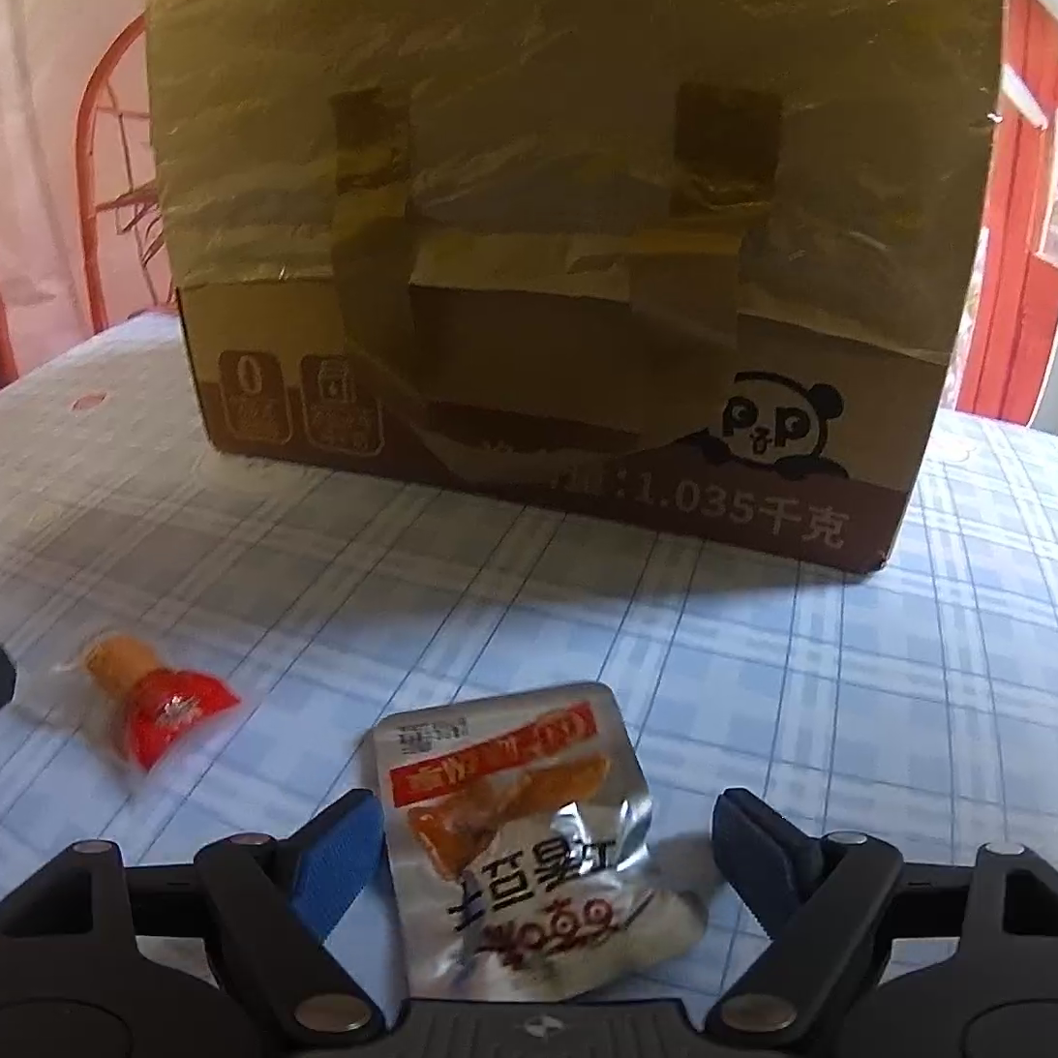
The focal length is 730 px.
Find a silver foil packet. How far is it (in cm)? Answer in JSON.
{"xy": [530, 890], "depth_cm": 14.0}
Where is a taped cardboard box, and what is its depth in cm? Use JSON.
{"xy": [638, 256], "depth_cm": 18.7}
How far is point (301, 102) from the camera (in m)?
0.183
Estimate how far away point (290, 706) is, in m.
0.191
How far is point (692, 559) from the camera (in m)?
0.240
